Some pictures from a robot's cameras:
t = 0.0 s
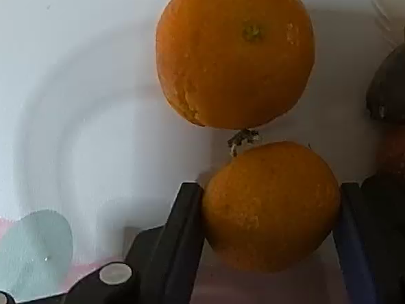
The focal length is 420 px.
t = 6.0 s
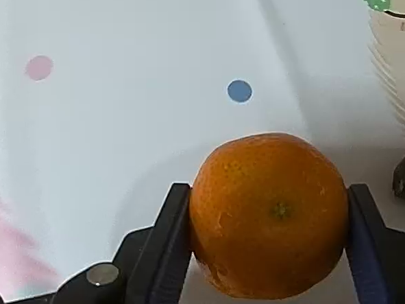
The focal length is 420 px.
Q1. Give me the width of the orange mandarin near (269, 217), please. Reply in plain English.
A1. The span of the orange mandarin near (269, 217) from edge to edge is 0.040 metres.

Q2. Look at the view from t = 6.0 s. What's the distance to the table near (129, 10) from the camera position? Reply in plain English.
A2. The photo places the table near (129, 10) at a depth of 0.190 metres.

